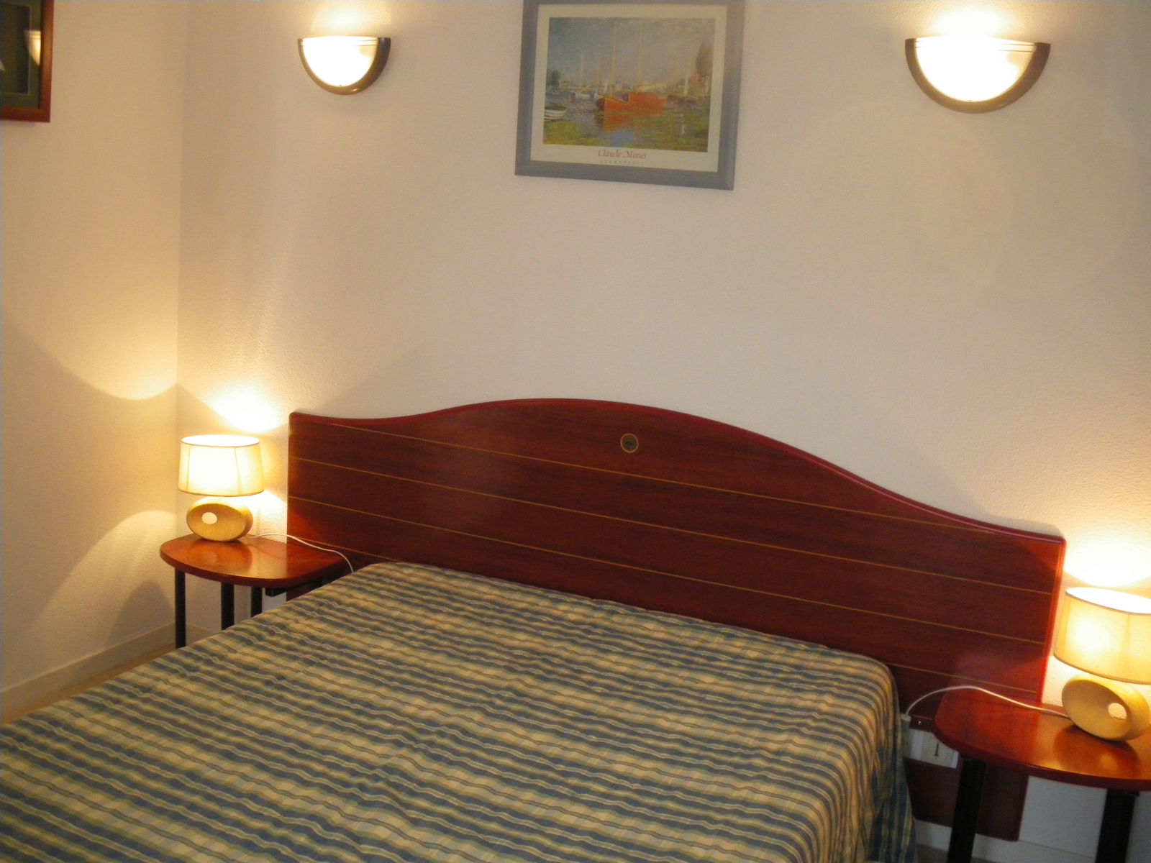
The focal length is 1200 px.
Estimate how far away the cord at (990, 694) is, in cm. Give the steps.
Edges: (901, 717), (1066, 714)
Physical size ≈ 38.2 cm
Apparent size = √((1066 - 901)² + (717 - 714)²) = 165 px
Distance from the camera = focal length × physical size / apparent size = 1200 × 38.2 / 165 = 277.8 cm
